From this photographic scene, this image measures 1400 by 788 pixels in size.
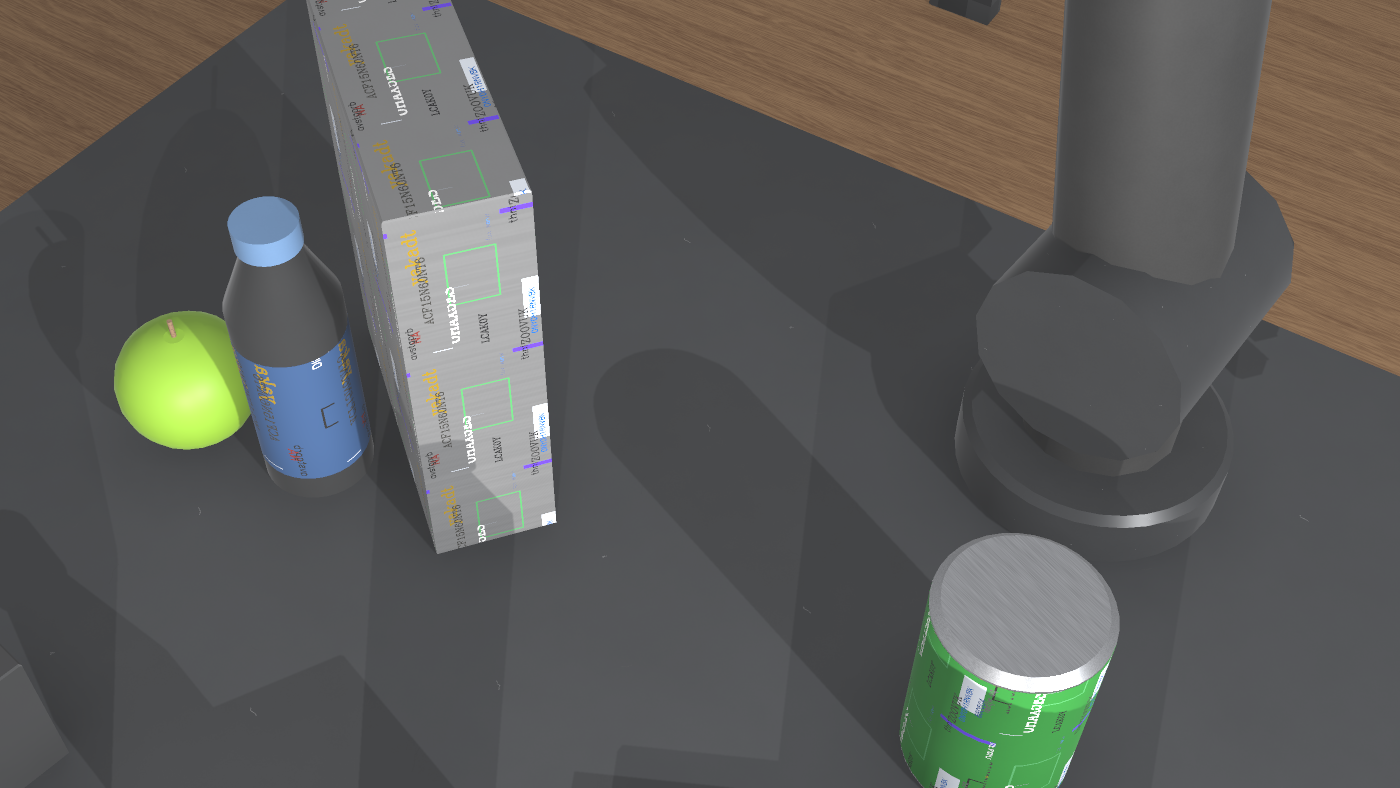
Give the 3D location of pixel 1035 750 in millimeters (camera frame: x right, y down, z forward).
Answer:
(133, 141, 653)

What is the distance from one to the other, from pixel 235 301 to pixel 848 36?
2002 mm

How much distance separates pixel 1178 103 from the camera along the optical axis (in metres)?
0.63

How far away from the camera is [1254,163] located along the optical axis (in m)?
2.42

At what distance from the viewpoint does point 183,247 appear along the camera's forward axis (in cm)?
91.5

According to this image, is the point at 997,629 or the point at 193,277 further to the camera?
the point at 193,277

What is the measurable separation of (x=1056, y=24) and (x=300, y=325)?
2128mm

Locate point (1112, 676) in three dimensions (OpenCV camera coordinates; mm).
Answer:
(187, 128, 747)

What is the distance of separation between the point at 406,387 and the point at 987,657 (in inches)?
10.56

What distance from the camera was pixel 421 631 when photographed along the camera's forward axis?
2.475 ft

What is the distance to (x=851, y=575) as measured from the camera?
30.71 inches

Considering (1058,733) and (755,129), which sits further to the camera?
(755,129)

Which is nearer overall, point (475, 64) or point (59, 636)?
point (475, 64)

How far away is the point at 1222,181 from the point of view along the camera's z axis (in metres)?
0.66

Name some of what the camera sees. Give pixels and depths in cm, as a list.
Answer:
- box (442, 261): 64.6 cm
- can (1006, 664): 62.1 cm

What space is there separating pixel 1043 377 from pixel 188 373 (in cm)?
39.6

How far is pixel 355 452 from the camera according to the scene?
31.33 inches

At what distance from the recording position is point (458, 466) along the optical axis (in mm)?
740
